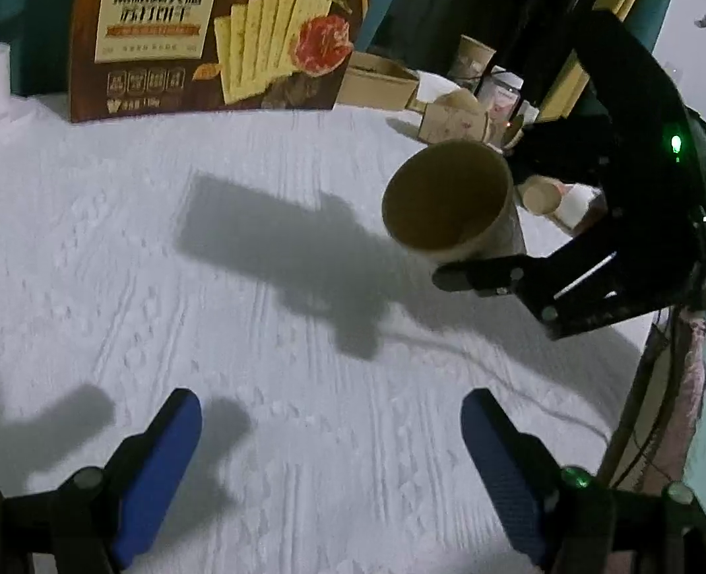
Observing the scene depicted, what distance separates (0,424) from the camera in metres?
0.126

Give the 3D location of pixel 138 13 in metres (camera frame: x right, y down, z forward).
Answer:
(-0.190, -0.249, 0.266)

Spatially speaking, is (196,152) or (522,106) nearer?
(196,152)

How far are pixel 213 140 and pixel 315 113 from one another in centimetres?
17.4

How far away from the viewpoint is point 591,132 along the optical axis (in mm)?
202

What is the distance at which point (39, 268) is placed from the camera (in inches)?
7.47

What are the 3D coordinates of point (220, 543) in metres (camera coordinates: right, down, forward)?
(-0.054, 0.108, 0.139)

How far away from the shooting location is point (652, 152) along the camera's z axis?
0.118m

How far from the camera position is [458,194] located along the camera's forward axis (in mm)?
244

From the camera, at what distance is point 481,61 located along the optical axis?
2.216 feet

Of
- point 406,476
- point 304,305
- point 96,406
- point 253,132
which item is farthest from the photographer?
point 253,132

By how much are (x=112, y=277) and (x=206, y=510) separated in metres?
0.144

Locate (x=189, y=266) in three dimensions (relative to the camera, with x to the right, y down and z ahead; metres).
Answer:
(-0.102, -0.013, 0.239)

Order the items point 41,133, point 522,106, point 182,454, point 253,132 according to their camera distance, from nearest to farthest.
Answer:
point 182,454 → point 41,133 → point 253,132 → point 522,106

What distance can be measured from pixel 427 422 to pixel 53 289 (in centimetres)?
23.0

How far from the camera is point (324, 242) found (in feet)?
0.994

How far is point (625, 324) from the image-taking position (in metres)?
0.397

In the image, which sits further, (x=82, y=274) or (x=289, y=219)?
(x=289, y=219)

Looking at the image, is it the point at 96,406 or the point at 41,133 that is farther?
the point at 41,133

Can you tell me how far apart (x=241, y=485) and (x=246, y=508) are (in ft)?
0.036

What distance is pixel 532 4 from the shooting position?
0.933 meters

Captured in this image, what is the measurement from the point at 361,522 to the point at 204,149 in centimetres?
32.5

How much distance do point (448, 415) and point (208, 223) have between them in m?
0.205
